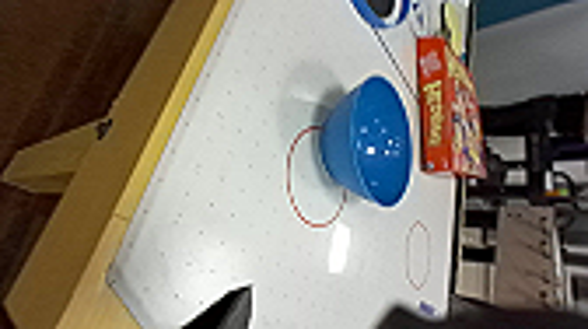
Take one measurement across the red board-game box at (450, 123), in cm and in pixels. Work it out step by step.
Physical span: about 26.7 cm
Edges: (442, 41), (455, 174)
Span in pixels = sqrt((455 - 442)^2 + (174 - 41)^2) = 134 px
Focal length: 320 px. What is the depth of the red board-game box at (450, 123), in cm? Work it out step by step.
Depth = focal length * physical span / span in pixels = 320 * 26.7 / 134 = 63.8 cm
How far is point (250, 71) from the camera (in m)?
0.323
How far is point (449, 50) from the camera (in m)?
0.667
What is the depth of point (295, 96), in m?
0.373
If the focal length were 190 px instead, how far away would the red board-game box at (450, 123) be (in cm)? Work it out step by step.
Depth = focal length * physical span / span in pixels = 190 * 26.7 / 134 = 37.9 cm
